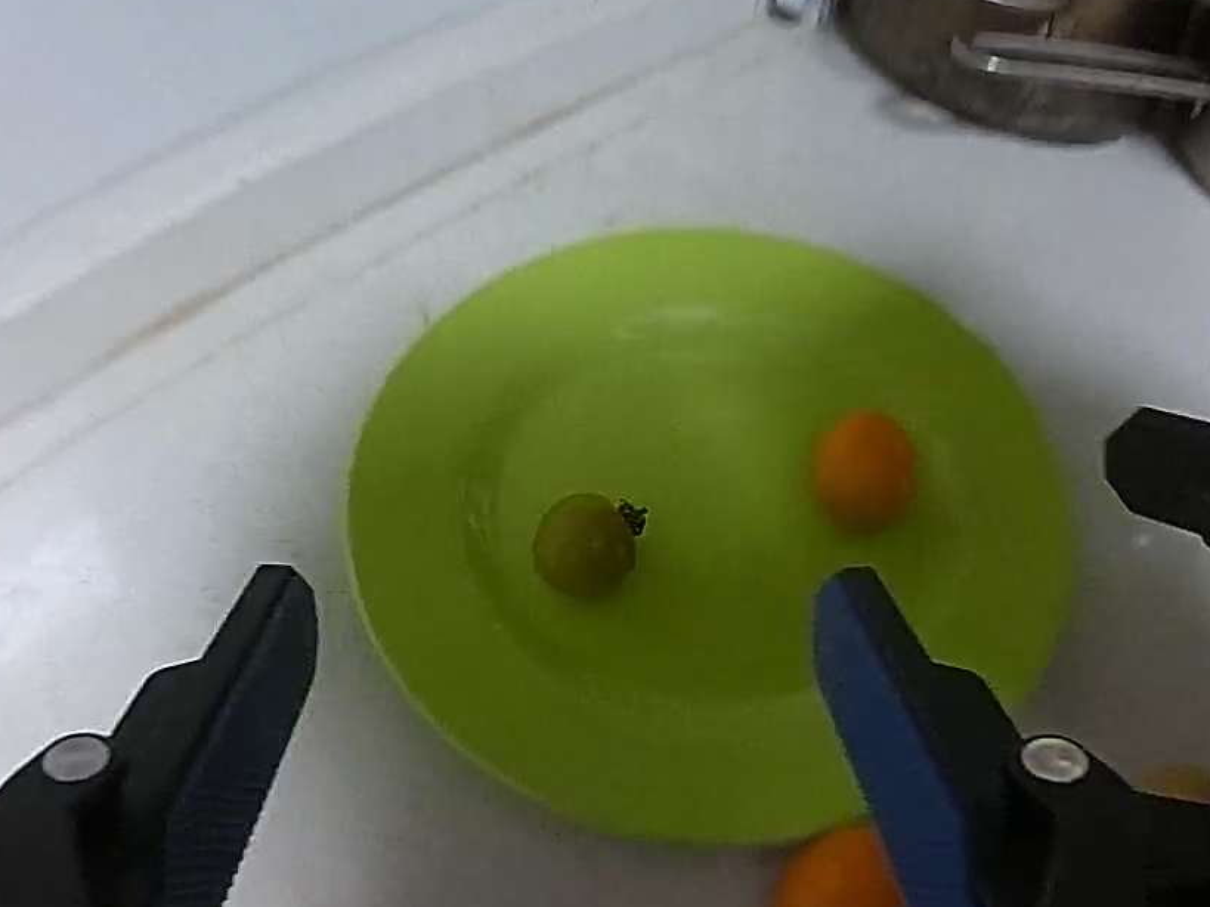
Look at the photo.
Q: gripper aperture needed for the small green fruit? Round it.
A: Approx. 0.03 metres.
Q: Estimate depth: the small green fruit. Round it.
A: Approx. 0.24 metres.
Q: Range to the lime green plate? Round it.
A: Approx. 0.23 metres.
